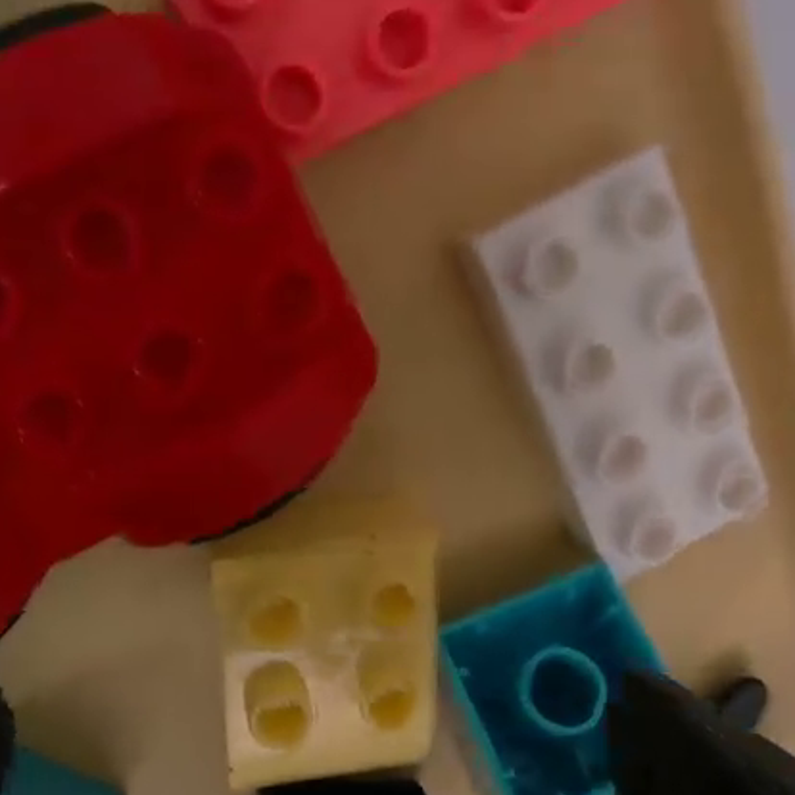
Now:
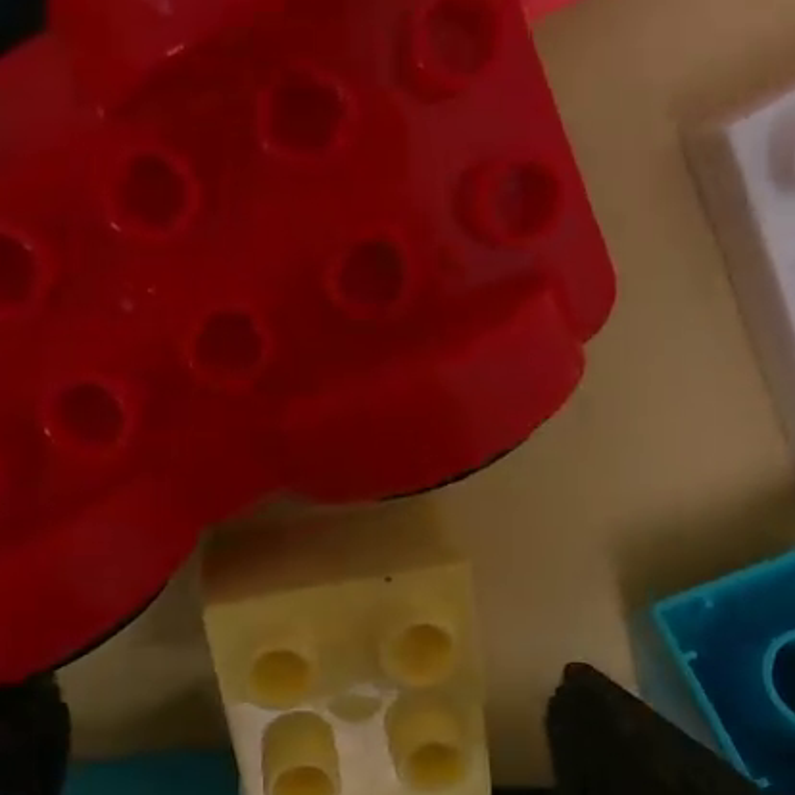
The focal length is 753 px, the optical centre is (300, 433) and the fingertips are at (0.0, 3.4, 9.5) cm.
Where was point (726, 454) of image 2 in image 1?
[499, 502]
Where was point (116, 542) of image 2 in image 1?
out of view
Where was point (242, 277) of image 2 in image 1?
[61, 365]
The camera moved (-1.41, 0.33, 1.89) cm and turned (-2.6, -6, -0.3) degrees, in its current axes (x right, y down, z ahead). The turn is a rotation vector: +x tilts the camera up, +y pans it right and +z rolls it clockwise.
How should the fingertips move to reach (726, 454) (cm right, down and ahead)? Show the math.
In image 1: (499, 502)
Lens distortion: small
With the camera's turn undone = (499, 502) rotated by (2.6, 6, 0.3) degrees = (585, 471)
Disparity in x = 585 - 726 = -141 px
Pixels from centre = 585 - 300 = 285 px
Depth = (focal length * move right - pixels from centre * move ahead) / disparity = (753 * (-1.41) - 285 * 1.89) / (-141) = (-1061.73 - 538.65) / (-141) = -1600.38 / (-141) = 11.4 cm
Right of the camera = (x - centre x) * depth / focal length = (726 - 300) * 11.4 / 753 = 6.4 cm
Down from the camera = (y - centre y) * depth / focal length = (454 - 433) * 11.4 / 753 = 0.3 cm
Offset = (right, down, depth) - fingertips = (6.4, 0.3, 11.4) - (0.0, 3.4, 9.5) = (6.4, -3.1, 1.9) cm
Between the fingers? no
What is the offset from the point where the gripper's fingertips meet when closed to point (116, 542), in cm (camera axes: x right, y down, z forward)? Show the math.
In image 1: out of view, so can't triangulate
Depth: about 8.0 cm
Right of the camera = (x - centre x) * depth / focal length = (116 - 300) * 8.0 / 753 = -2.0 cm
Down from the camera = (y - centre y) * depth / focal length = (542 - 433) * 8.0 / 753 = 1.2 cm
Offset = (right, down, depth) - fingertips = (-2.0, 1.2, 8.0) - (0.0, 3.4, 9.5) = (-2.0, -2.2, -1.5) cm
Between the fingers? no
